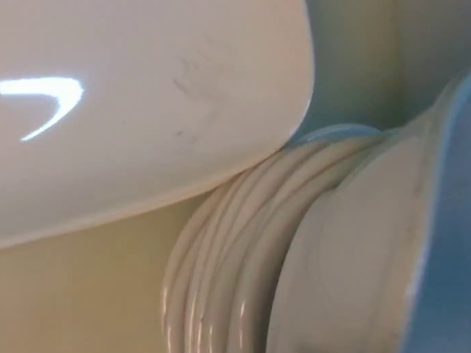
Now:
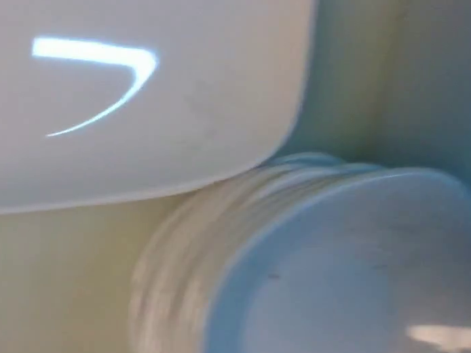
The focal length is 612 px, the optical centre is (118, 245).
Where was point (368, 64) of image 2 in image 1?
[382, 14]
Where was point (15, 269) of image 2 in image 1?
[11, 323]
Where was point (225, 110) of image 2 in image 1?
[233, 85]
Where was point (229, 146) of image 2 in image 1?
[246, 128]
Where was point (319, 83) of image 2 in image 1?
[330, 46]
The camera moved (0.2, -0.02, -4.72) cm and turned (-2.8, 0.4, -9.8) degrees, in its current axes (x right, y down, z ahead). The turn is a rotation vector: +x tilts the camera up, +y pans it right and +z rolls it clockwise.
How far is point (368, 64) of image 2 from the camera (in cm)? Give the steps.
Match in image 1: (382, 14)
Lens distortion: small
Without the rotation = (382, 14) rotated by (2.8, -0.4, 9.8) degrees = (420, 29)
Parallax in x = 420 - 368 = 52 px
Pixels from centre = 420 - 118 = 302 px
Depth = (focal length × move right - pixels from centre × move ahead) / parallax = (612 × 0.2 - 302 × (-4.72)) / 52 = (122.4 - (-1425.44)) / 52 = 1547.84 / 52 = 29.8 cm
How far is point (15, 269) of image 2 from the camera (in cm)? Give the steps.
Match in image 1: (11, 323)
Lens distortion: small
Without the rotation = (11, 323) rotated by (2.8, -0.4, 9.8) degrees = (-2, 273)
Parallax in x = -2 - 15 = -17 px
Pixels from centre = -2 - 118 = -120 px
Depth = (focal length × move right - pixels from centre × move ahead) / parallax = (612 × 0.2 - (-120) × (-4.72)) / (-17) = (122.4 - 566.4) / (-17) = -444 / (-17) = 26.1 cm
